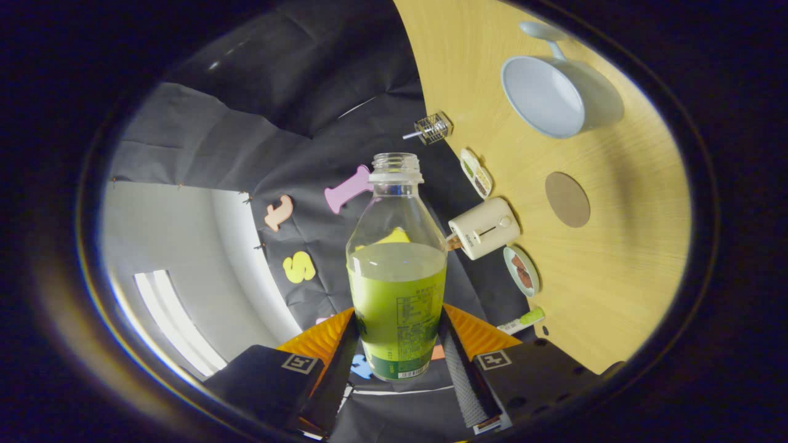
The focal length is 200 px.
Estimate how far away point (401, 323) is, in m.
0.10
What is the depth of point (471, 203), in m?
0.75
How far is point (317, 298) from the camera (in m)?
0.98
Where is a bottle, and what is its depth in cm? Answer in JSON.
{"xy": [395, 251], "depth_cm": 10.0}
